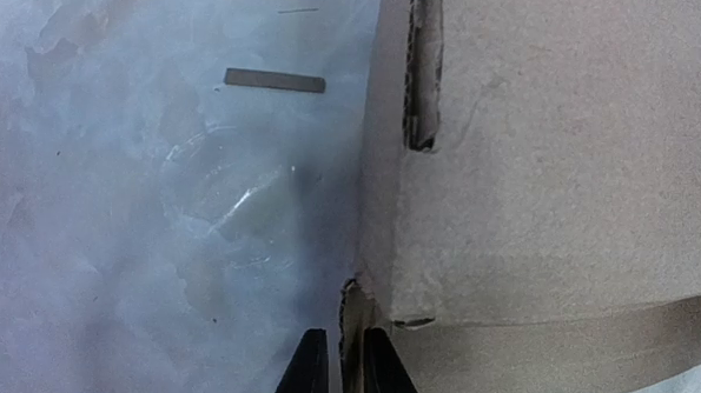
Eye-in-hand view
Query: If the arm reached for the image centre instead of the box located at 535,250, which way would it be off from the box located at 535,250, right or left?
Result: left
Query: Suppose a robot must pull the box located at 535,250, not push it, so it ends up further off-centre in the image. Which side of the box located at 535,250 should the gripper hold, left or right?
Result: right
